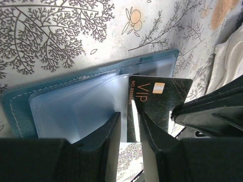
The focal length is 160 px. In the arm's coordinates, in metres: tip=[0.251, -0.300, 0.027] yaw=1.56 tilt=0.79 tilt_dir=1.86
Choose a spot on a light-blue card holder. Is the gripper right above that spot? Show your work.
Light-blue card holder: at (16, 108)
Going straight down, the gripper lands at: (128, 111)
Offset right in the image ≈ -0.074 m
Offset up in the image ≈ 0.046 m
Image right, in the arm's axes = (cos(yaw), sin(yaw)) = (cos(1.56), sin(1.56)) = (0.011, 1.000)
Image up, in the arm's axes = (-sin(yaw), cos(yaw)) = (-1.000, 0.011)
Move = offset right · image right + offset up · image up = -0.074 · (0.011, 1.000) + 0.046 · (-1.000, 0.011) = (-0.047, -0.073) m
New position = tip + move = (0.251, -0.300) + (-0.047, -0.073) = (0.204, -0.373) m
Distance to move = √((-0.047)² + (-0.073)²) = 0.087 m
Lined up (within 0.02 m)? 0.087 ≥ 0.02, so no
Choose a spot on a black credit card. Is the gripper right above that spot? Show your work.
Black credit card: at (163, 99)
Going straight down, the gripper lands at: (128, 111)
Offset right in the image ≈ 0.025 m
Offset up in the image ≈ 0.012 m
Image right, in the arm's axes = (cos(yaw), sin(yaw)) = (cos(1.56), sin(1.56)) = (0.011, 1.000)
Image up, in the arm's axes = (-sin(yaw), cos(yaw)) = (-1.000, 0.011)
Move = offset right · image right + offset up · image up = 0.025 · (0.011, 1.000) + 0.012 · (-1.000, 0.011) = (-0.012, 0.025) m
New position = tip + move = (0.251, -0.300) + (-0.012, 0.025) = (0.239, -0.275) m
Distance to move = √((-0.012)² + 0.025²) = 0.028 m
Lined up (within 0.02 m)? 0.028 ≥ 0.02, so no
